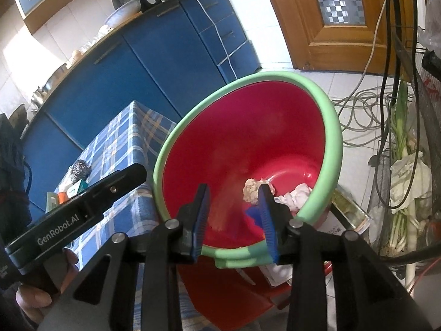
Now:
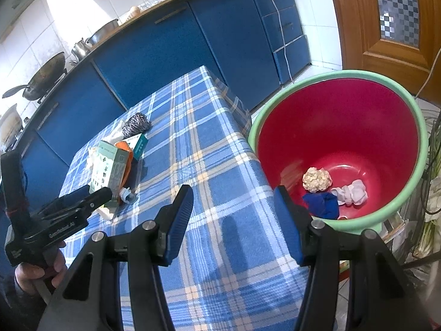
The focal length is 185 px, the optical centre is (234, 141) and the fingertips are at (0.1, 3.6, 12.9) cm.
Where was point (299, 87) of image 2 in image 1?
[202, 108]
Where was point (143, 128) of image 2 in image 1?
[84, 173]
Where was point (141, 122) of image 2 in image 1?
[81, 169]
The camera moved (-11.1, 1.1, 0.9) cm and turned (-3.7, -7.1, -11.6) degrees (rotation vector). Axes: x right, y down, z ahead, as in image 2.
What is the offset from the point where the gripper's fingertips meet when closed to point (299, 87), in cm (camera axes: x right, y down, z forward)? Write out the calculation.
Match in image 1: (202, 108)
Lens distortion: too large to triangulate
Depth ≈ 28.8 cm
Right of the camera ≈ 10.9 cm
Down from the camera ≈ -9.0 cm
From the fingertips = (right, down, depth) - fingertips = (10.9, -9.0, 28.8) - (0.1, 3.6, 12.9) = (10.8, -12.6, 15.9) cm
Between the fingers? no
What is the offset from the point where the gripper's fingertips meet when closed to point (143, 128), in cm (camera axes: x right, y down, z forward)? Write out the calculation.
Match in image 1: (84, 173)
Lens distortion: too large to triangulate
Depth ≈ 31.9 cm
Right of the camera ≈ -17.2 cm
Down from the camera ≈ -2.5 cm
From the fingertips = (right, down, depth) - fingertips = (-17.2, -2.5, 31.9) - (0.1, 3.6, 12.9) = (-17.3, -6.1, 19.0) cm
Between the fingers? no
